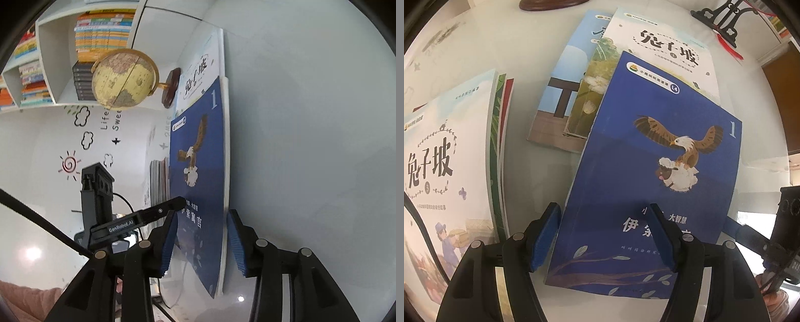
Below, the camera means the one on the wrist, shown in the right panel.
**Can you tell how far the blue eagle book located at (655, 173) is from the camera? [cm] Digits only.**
11.8

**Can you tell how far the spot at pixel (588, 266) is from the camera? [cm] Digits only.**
10.7

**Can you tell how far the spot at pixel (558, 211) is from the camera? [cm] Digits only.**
10.5

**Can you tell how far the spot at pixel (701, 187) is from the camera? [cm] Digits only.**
12.4

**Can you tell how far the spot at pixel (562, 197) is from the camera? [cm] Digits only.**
12.0

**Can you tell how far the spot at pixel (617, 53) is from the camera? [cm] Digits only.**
13.6

